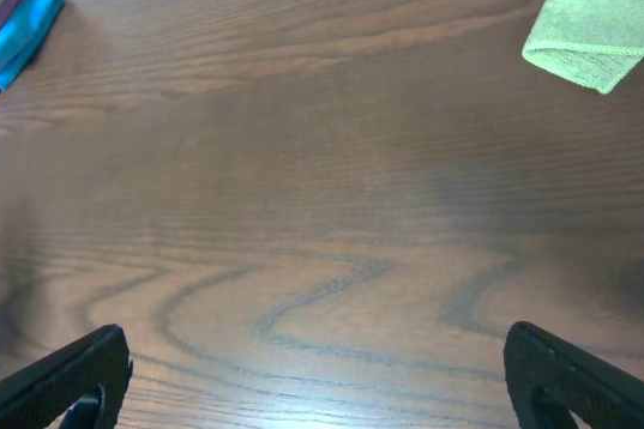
Looking at the wrist feed, should the fingers be moved up or down to point at the green cloth at (595,34)?
=> up
What is the remaining forward travel for the fingers to reach the green cloth at (595,34), in mm?
=> around 217 mm
Operator check: the green cloth at (595,34) left or right of TCP?
=> right
